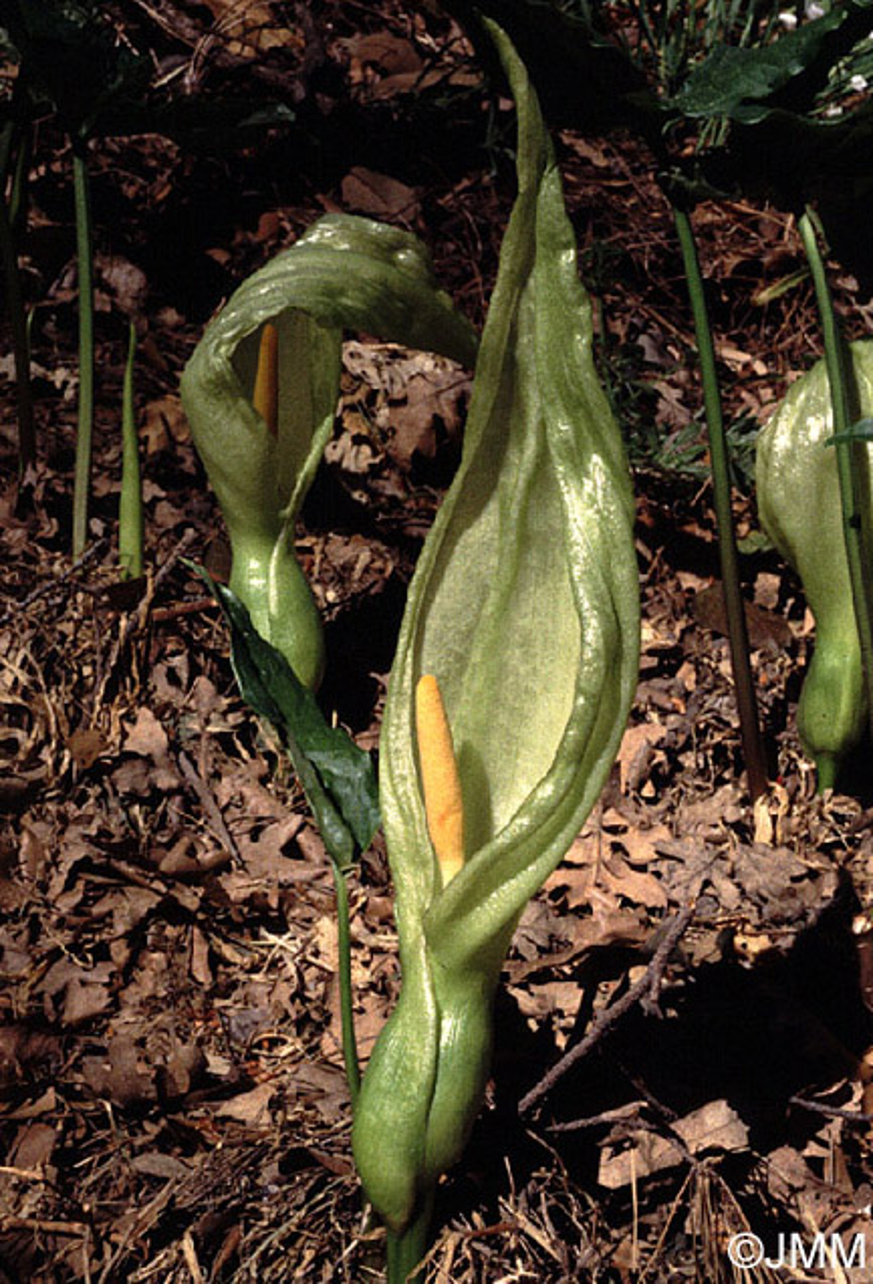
Question: I need to know which of the plant stem at (722, 510) and the dark green leaf at (305, 736) is farther from the camera.
Answer: the plant stem

Question: Please estimate the real-world length of the dry stick at (619, 1004), taking its longest visible dimension. Report lengths in centimeters. No need to be exact.
Answer: 6cm

Question: Depth estimate for the dry brown leaf at (666, 1151), please. Report lengths in centimeters. No need to be exact.
Answer: 43cm

